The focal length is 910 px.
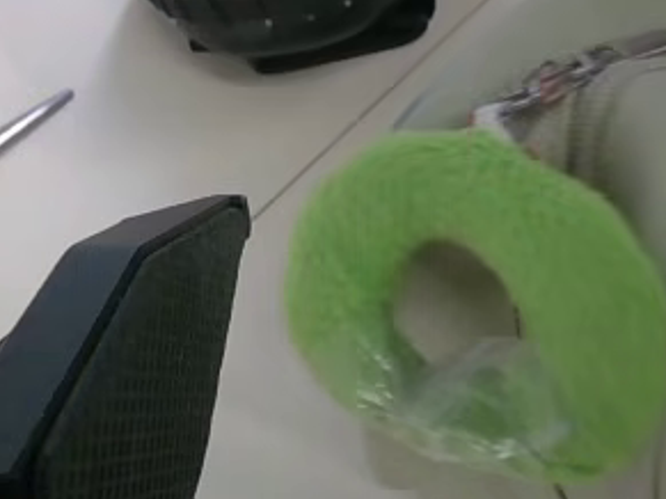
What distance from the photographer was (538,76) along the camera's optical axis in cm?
17.3

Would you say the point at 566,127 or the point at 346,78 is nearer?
the point at 566,127

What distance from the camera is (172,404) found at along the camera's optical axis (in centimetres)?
8.2

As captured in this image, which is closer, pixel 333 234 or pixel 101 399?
pixel 101 399

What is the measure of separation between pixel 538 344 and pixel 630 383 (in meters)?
0.016

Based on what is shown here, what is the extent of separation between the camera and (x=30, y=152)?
447 millimetres

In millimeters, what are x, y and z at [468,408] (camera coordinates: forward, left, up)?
(158, -24, -28)

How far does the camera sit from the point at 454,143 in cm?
15.6

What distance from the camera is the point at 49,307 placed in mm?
75

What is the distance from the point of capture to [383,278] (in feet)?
0.532

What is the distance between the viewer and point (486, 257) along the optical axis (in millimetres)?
154

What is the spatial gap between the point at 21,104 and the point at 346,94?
16.8cm

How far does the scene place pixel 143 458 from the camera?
0.252ft

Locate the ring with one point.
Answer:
(479, 333)

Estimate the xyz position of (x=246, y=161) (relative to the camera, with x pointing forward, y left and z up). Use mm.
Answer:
(415, 38, 40)

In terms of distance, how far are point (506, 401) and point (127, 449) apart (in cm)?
9.2

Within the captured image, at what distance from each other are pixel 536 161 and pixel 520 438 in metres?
0.048

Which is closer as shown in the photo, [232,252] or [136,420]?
[136,420]
